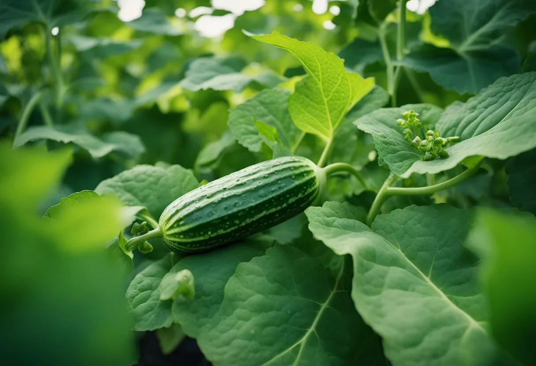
Question: please estimate depth for the green flower bud cluster located at (x=429, y=139)
Use cm. Just the number.
Answer: 44

Question: Give an estimate of the overall length of the striped cucumber located at (x=238, y=204). Use cm. Just the number.
Answer: 17

Question: What's the end-to-end length of the green flower bud cluster located at (x=429, y=139), in cm? Just the number.
Answer: 5

Question: In this image, is the cucumber stem located at (x=345, y=169) narrower than 2 centimeters? Answer yes or no.
Answer: yes

Question: How wide does the striped cucumber located at (x=238, y=204) measure, in cm? Just the number.
Answer: 5

